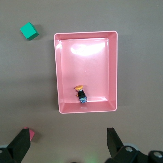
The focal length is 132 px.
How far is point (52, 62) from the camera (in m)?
0.610
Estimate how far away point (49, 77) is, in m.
0.624
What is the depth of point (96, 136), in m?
0.683
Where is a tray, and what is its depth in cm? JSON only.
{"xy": [57, 68], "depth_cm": 53.3}
